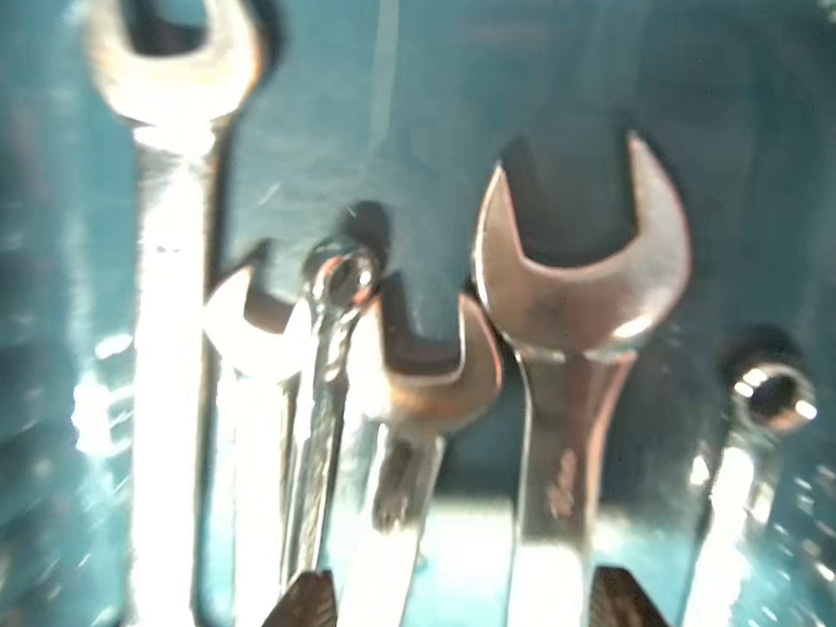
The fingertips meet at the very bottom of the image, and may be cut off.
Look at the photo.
[INFO] vertical error from the gripper axis to the silver open-ended wrench near (577, 319), wrist view: Up 4 cm
[INFO] the silver open-ended wrench near (577, 319) lateral displacement relative to the gripper: Right 2 cm
[INFO] the silver open-ended wrench near (577, 319) forward separation from the gripper tips along the gripper's axis: 3 cm
